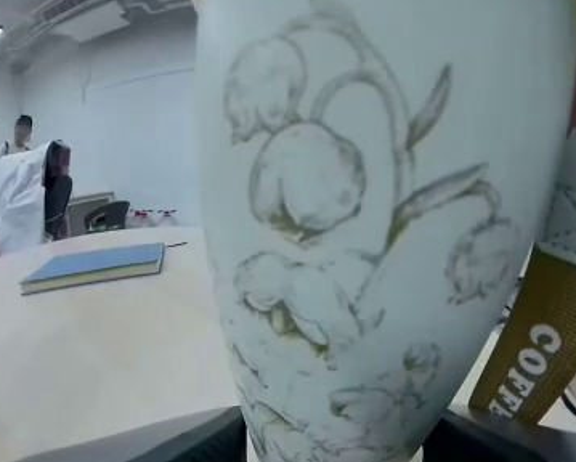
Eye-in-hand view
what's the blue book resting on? The pale table
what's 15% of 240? 36
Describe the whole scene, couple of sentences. A tall white object with sketched flowers sits right in front of the camera, between the dark gripper fingers at the bottom edge. Behind it is a pale table with a blue-covered book on the left, and a brown item with white lettering is on the right. The background has a white wall, a chair draped with white fabric and part of a person at the far left.
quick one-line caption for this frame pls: A white vase-like object with a floral line drawing fills the middle of a wrist camera view, with a pale table and a blue book behind it.
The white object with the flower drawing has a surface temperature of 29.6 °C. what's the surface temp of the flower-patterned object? Its surface temperature is 29.6 °C.
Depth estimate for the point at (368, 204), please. 34 mm
